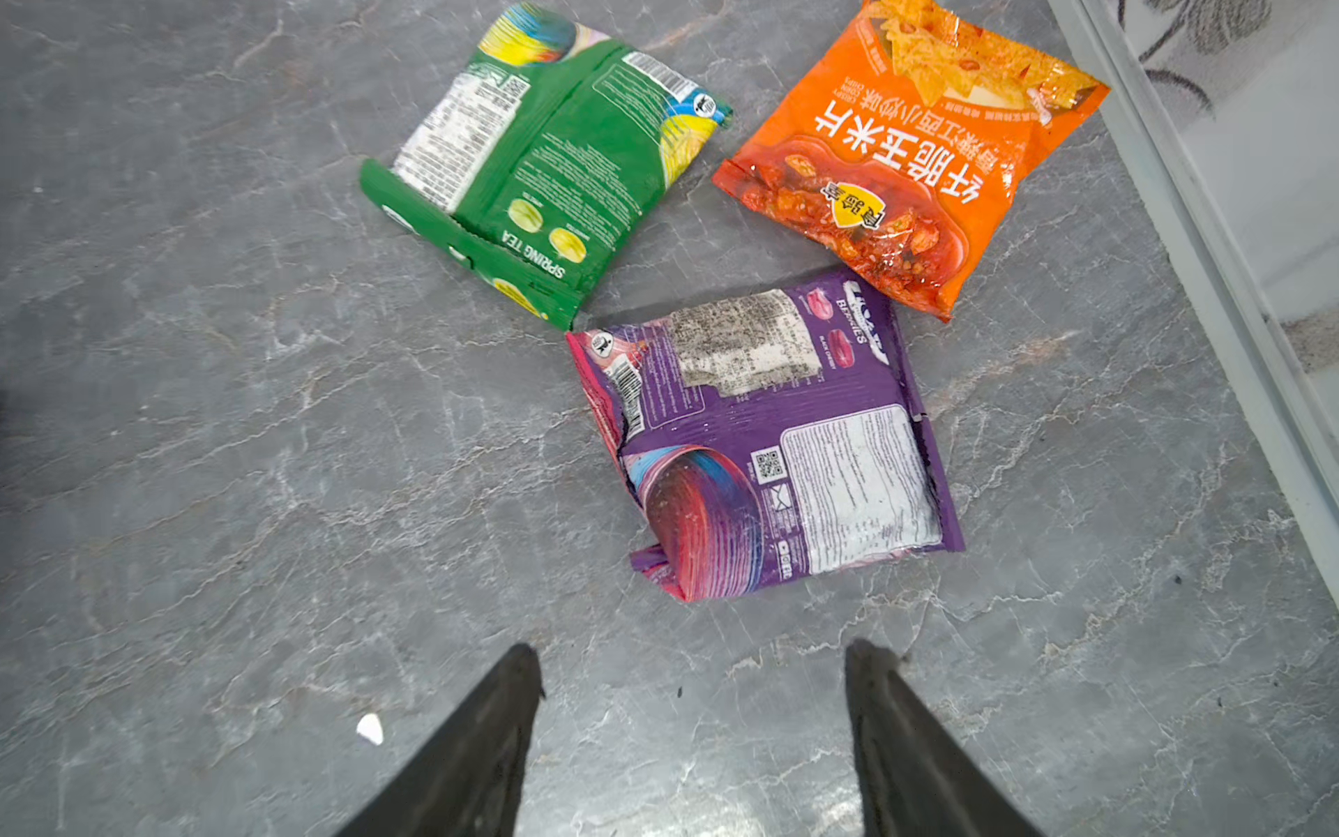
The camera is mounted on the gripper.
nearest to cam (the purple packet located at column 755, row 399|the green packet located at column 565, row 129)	purple packet
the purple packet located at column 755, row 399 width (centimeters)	13.2
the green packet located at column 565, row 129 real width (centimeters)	11.6
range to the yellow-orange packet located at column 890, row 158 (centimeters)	23.7
